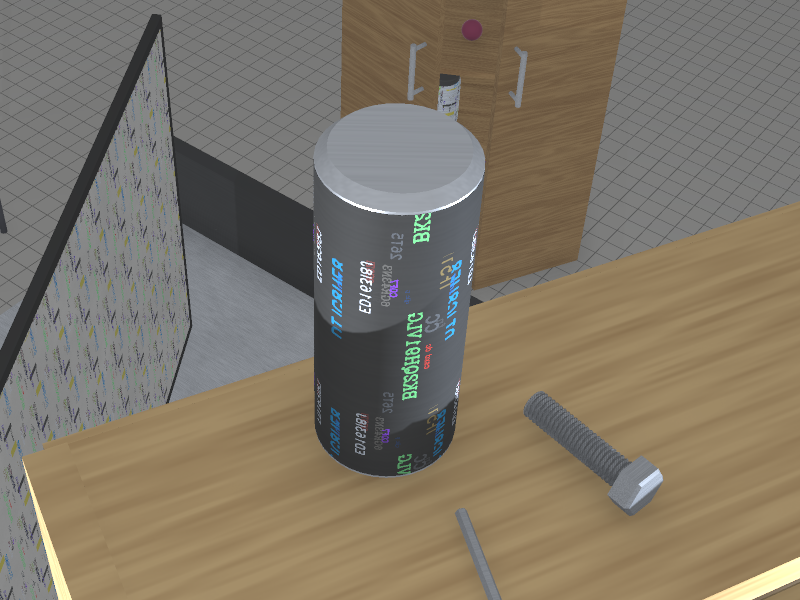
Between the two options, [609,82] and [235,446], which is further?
[609,82]

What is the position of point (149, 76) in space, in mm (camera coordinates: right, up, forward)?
(-201, 179, 1020)

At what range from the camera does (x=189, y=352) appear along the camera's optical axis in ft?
4.705

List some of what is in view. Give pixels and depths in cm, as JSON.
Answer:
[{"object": "can", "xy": [392, 284], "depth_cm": 39.4}]

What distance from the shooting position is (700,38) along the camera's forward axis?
3455 millimetres

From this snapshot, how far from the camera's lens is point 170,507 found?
0.453 metres

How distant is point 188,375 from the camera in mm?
1409

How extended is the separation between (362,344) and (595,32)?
2.040 metres

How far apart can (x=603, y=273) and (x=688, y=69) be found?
2934 mm

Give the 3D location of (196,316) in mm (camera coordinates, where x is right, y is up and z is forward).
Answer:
(-236, -19, 1475)

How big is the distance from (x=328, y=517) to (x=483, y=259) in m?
2.210

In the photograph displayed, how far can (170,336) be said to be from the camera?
3.920 ft

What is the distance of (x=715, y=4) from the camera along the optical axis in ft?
11.763

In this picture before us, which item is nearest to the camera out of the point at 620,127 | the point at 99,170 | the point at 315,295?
the point at 315,295

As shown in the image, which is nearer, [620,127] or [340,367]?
[340,367]

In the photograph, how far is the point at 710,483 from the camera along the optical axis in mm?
472

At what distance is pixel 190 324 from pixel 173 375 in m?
0.076

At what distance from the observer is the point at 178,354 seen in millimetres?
1239
